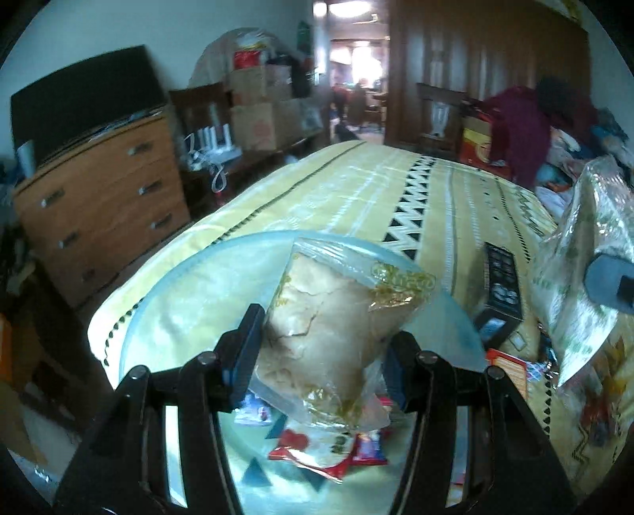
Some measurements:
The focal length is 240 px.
Of the two, point 154,103 and the black box at 500,284, the one nearest the camera is the black box at 500,284.
The distance between the lens and point 447,287 is 40.4 centimeters.
Of point 508,300 and point 474,121, the one farther from the camera is point 474,121.
The z-distance from the camera to point 191,90 is 109.7 centimeters.
Seen from the camera, of point 147,81 and point 512,301 the further one is point 147,81.
The estimated distance from point 512,301 to the black box at 500,284 is 3.6 centimeters.
The segment joining point 447,287 and point 147,81 has a length of 145.9 centimeters.
